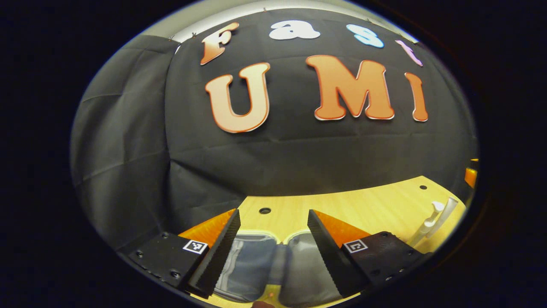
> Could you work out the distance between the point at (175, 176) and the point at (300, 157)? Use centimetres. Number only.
74.9
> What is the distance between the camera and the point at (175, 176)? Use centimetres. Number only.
69.2
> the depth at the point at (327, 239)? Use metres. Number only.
0.078
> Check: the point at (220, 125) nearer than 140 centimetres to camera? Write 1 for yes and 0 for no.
1
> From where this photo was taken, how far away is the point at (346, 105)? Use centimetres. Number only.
45.8
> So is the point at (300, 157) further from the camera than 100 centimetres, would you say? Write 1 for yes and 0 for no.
0
